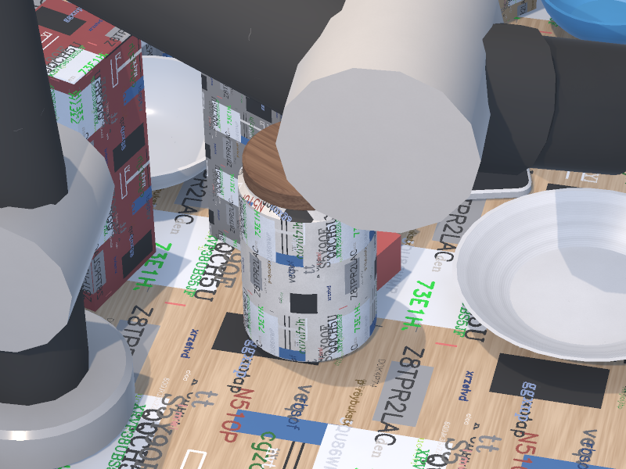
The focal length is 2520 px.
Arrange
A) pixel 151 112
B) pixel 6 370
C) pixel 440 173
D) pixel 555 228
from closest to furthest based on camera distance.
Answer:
pixel 440 173 < pixel 6 370 < pixel 555 228 < pixel 151 112

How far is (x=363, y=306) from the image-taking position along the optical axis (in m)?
1.627

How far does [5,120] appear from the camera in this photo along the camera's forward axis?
1.432 meters

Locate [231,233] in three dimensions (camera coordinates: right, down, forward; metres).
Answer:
(-0.056, -0.001, 1.729)

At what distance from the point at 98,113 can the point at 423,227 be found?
268 millimetres

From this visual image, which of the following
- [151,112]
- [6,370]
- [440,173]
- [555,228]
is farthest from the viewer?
[151,112]

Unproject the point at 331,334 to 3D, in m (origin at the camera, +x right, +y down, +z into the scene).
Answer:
(0.012, 0.064, 1.622)

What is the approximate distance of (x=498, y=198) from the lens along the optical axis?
5.818 feet

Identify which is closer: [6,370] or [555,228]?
[6,370]

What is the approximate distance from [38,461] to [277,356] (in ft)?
0.597

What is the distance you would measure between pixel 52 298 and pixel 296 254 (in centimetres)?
17.4

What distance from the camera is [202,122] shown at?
6.001 ft

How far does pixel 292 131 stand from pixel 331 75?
40 millimetres

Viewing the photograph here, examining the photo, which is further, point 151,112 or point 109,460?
point 151,112

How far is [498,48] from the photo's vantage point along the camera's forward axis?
4.054 ft

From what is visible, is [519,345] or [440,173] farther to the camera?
[519,345]

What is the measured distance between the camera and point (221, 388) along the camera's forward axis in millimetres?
1625

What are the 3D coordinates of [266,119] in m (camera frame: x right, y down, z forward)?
(-0.030, -0.075, 1.638)

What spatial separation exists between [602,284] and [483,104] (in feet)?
1.634

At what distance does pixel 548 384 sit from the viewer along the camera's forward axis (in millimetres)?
1623

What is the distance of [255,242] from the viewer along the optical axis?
1.591 meters

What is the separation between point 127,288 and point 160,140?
0.162 m

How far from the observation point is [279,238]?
5.163 feet
